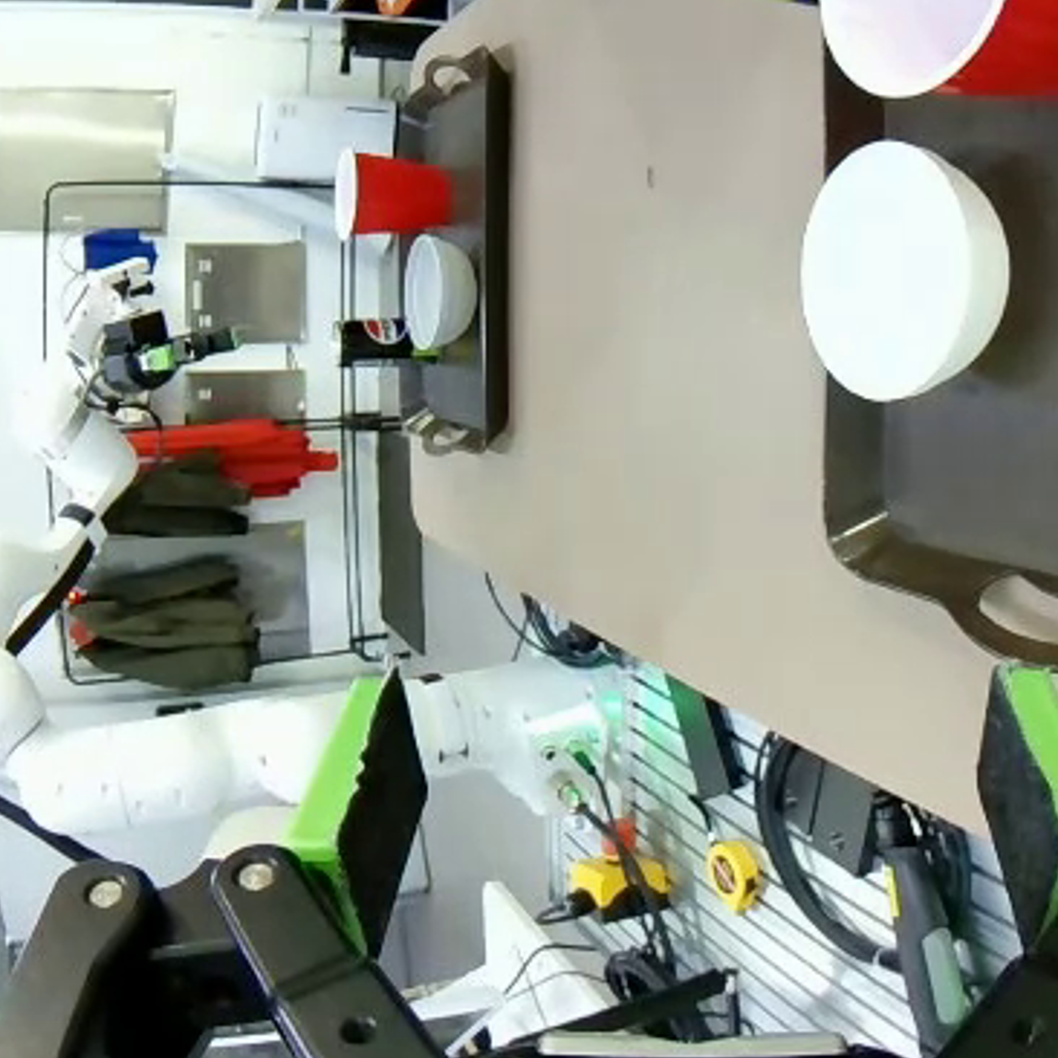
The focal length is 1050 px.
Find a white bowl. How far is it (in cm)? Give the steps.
Pixel: (906, 261)
Edges: (904, 143), (904, 397)
Size in the image = 397 - 143 = 254 px
Physical size ≈ 10.8 cm
Distance from the camera = focal length · physical size / size in the image = 1050 · 10.8 / 254 = 44.6 cm
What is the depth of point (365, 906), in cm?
11.0
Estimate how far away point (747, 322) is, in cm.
63.4
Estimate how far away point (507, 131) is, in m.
0.951
